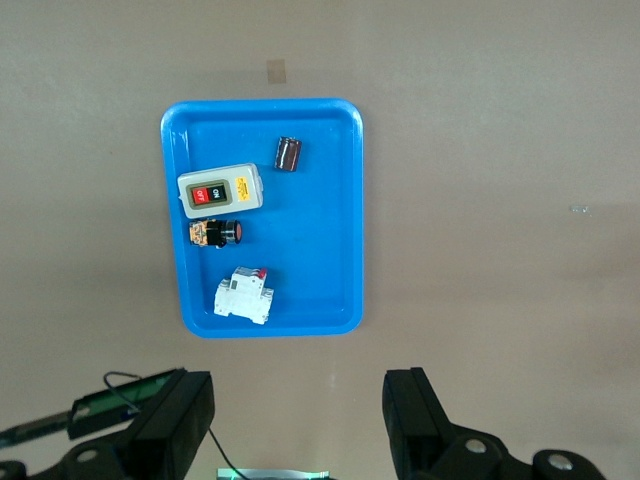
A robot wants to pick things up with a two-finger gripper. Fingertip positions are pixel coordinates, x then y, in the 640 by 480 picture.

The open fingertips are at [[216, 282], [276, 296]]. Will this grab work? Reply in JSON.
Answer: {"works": true}

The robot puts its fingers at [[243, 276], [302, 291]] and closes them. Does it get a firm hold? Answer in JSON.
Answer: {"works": false, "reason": "finger_hits_object"}

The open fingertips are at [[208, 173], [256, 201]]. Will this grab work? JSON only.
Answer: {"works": false, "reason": "too_narrow"}

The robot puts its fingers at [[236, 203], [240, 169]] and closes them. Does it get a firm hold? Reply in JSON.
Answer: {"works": false, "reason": "too_narrow"}

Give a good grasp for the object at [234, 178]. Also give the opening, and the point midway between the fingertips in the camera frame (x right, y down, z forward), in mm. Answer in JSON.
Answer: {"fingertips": [[217, 160], [230, 217]], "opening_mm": 78, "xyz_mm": [-134, -74, 523]}

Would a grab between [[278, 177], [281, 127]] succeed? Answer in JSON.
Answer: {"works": true}

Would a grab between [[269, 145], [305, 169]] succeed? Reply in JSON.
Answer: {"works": true}

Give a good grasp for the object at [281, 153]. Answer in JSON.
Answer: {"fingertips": [[270, 150], [306, 157]]}

